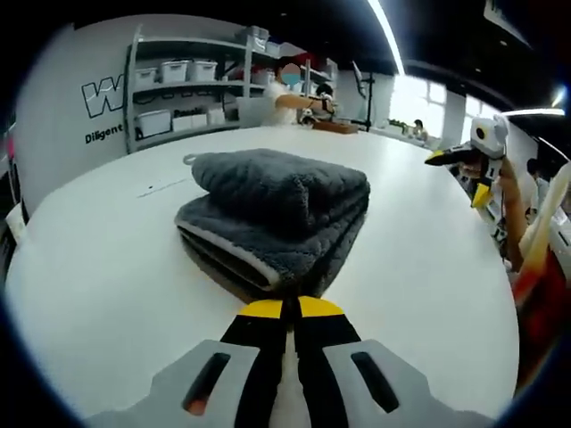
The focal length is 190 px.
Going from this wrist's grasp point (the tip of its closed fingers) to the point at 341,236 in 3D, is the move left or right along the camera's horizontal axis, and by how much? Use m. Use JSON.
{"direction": "right", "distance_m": 0.050}

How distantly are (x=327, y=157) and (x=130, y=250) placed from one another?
0.497 meters

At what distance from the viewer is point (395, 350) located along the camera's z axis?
87mm

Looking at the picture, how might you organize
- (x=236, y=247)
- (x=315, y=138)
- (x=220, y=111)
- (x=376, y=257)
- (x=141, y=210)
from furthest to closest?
(x=220, y=111) > (x=315, y=138) > (x=141, y=210) > (x=376, y=257) > (x=236, y=247)

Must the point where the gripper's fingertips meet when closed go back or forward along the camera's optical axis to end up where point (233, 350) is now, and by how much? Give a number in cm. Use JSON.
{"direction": "back", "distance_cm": 6.3}

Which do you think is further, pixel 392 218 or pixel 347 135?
pixel 347 135

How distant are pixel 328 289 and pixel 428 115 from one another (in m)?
6.030

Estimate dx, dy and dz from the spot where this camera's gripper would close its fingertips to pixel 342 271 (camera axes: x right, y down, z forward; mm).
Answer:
(48, -1, 30)

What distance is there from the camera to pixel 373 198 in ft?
0.947

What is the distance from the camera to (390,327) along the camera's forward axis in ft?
0.342

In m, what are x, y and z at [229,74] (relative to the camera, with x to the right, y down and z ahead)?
(-0.967, -2.281, 2.352)

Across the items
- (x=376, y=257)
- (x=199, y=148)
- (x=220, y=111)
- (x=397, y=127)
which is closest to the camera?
(x=376, y=257)

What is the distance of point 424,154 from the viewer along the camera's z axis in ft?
3.051

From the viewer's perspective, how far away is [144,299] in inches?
4.27

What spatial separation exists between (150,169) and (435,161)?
0.672 metres

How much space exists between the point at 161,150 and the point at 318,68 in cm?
526.1

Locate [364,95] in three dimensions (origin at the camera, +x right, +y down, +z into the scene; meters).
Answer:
(0.823, -1.294, 1.652)

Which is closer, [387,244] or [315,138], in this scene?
[387,244]

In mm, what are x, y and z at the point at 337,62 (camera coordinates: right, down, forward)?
(1460, -4551, 4190)

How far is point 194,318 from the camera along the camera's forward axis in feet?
0.347

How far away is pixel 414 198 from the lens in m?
0.304

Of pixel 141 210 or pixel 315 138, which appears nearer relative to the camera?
pixel 141 210

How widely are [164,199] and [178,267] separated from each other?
16.5 centimetres

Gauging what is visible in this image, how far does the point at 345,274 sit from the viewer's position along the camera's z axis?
0.498ft

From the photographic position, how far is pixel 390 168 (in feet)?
1.572

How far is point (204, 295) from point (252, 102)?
1759mm

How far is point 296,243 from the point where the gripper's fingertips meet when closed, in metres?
0.032
